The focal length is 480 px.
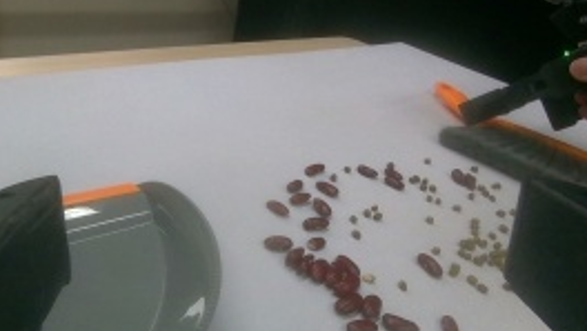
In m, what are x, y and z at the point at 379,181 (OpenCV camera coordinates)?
(0.060, 0.011, 0.354)

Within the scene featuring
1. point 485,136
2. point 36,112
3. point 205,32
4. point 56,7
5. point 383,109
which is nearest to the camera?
point 36,112

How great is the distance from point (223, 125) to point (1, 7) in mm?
1258

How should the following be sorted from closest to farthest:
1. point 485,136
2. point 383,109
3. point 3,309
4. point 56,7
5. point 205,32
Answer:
1. point 3,309
2. point 485,136
3. point 383,109
4. point 56,7
5. point 205,32

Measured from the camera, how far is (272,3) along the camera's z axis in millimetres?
1635

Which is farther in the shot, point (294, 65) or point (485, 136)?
point (294, 65)

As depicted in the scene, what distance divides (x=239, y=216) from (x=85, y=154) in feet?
0.368

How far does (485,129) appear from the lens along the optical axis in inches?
18.09

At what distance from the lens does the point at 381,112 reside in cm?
47.9

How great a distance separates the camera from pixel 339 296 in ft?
0.783

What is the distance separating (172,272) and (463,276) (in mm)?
159

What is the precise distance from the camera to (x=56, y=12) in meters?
1.390

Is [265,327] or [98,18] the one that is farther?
[98,18]

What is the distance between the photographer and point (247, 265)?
245 mm

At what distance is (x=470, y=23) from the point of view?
104.7 centimetres

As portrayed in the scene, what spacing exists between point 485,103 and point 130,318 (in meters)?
0.369

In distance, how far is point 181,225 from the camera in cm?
23.0

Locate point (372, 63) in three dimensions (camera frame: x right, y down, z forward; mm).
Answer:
(97, -130, 626)

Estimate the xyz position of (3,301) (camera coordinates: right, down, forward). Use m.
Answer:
(-0.041, 0.019, 0.064)

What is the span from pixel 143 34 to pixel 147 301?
1.558 m

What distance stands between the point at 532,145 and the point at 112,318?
38.7 cm

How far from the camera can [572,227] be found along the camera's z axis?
0.082m

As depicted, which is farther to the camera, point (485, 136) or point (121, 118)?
point (485, 136)
